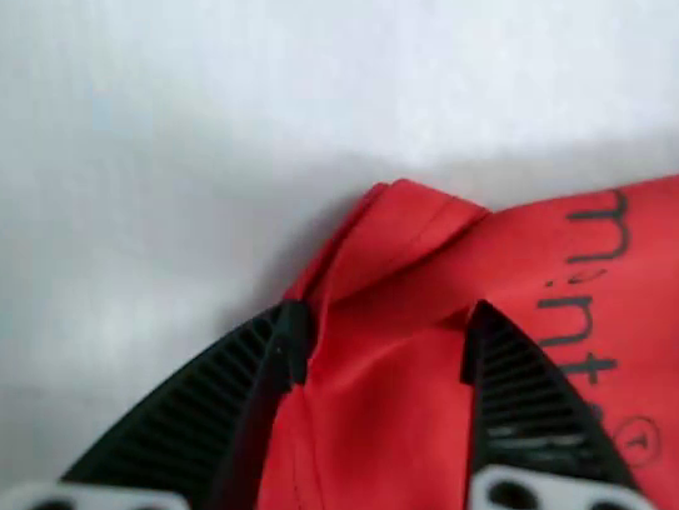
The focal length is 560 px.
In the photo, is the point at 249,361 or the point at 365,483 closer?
the point at 249,361

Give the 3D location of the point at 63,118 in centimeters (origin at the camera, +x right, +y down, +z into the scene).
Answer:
(-6.2, -3.1, 12.6)

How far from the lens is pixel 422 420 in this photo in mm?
139

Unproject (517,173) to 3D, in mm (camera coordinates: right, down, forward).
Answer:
(40, -19, 128)

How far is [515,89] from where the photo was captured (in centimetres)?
12.3

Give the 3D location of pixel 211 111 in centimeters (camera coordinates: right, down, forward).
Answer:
(-2.9, -3.2, 12.5)

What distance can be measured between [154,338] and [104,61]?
6.6cm

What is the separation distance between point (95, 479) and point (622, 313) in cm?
11.6

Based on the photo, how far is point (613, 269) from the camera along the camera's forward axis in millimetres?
129

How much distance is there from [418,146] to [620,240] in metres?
0.05

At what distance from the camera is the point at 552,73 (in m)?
0.12

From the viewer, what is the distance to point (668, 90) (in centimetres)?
12.3

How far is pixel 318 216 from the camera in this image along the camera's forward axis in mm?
132

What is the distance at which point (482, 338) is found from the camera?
0.11 meters

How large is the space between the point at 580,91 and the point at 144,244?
10.5cm

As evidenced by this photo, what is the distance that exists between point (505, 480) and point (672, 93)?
3.70 inches

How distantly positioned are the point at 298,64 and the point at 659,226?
0.09 metres

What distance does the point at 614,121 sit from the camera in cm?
12.5

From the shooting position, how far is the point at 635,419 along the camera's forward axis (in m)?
0.14
